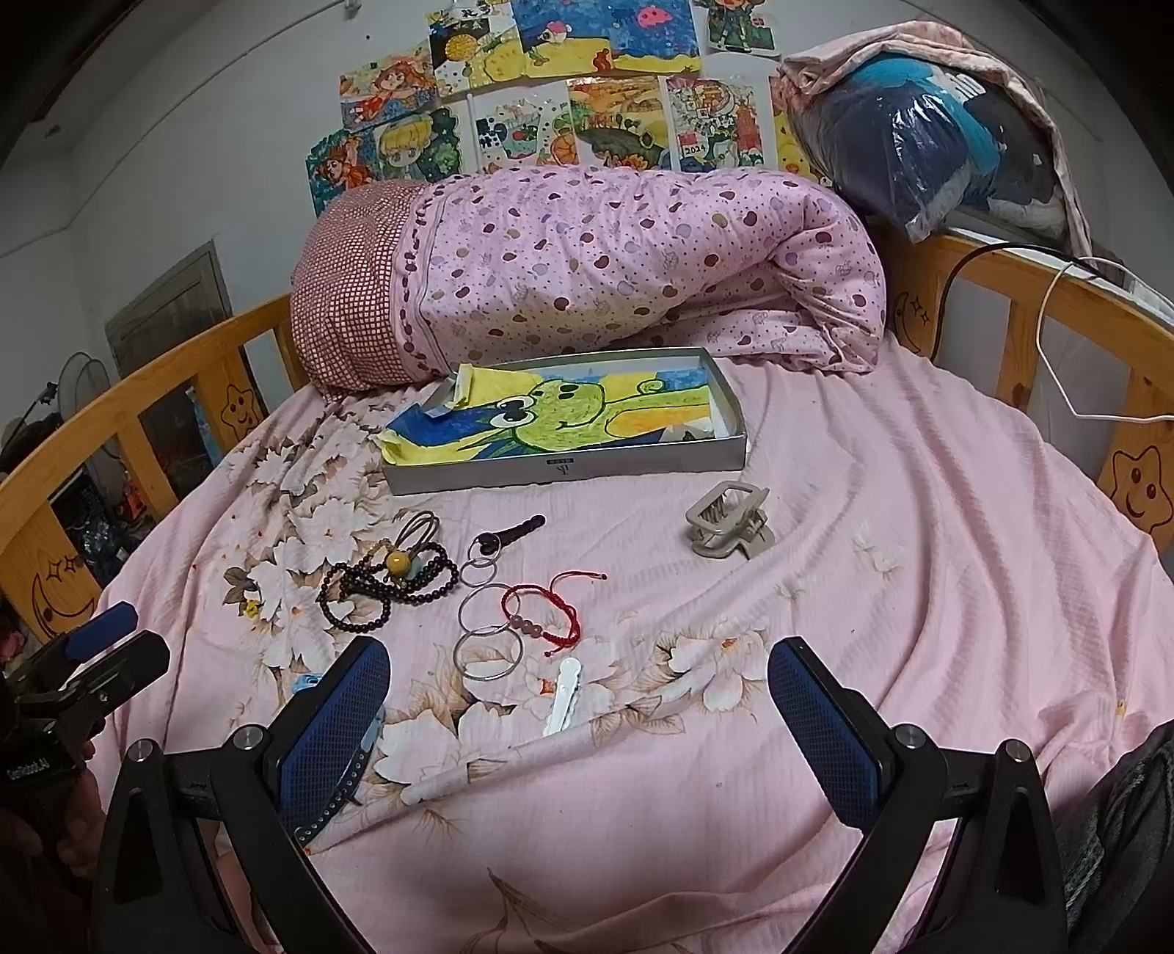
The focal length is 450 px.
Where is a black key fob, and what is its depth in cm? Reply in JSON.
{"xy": [514, 530], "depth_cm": 35.5}
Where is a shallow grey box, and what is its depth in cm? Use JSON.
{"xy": [563, 466], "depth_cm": 38.9}
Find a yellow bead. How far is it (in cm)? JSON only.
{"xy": [399, 561], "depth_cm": 31.5}
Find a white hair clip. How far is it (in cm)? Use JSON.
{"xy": [563, 693], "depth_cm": 23.5}
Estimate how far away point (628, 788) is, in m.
0.18
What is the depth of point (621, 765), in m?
0.20
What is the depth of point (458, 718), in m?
0.23
